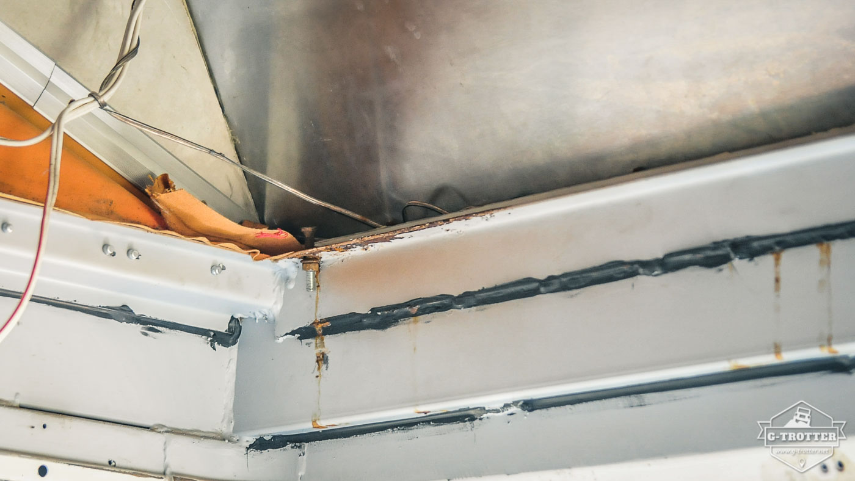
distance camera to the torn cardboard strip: 21.8 inches
